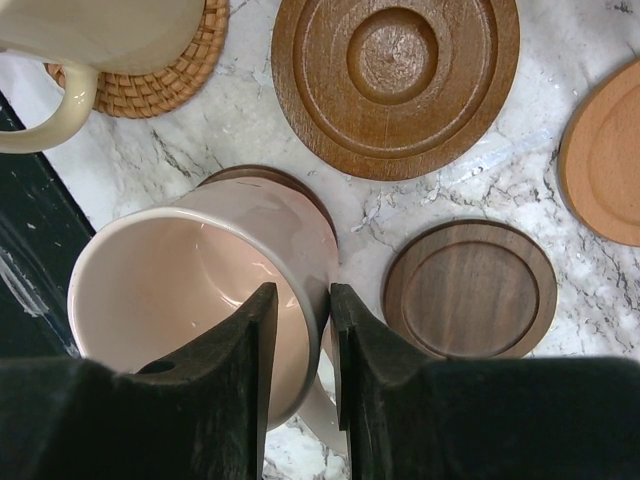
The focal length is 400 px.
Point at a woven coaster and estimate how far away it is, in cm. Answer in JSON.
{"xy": [165, 75], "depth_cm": 19.5}
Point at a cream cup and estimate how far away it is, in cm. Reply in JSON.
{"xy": [100, 31], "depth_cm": 14.2}
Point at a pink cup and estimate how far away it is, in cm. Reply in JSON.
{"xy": [191, 291], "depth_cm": 18.8}
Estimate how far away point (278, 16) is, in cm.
17.6
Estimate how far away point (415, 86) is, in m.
0.181
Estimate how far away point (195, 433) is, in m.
0.056
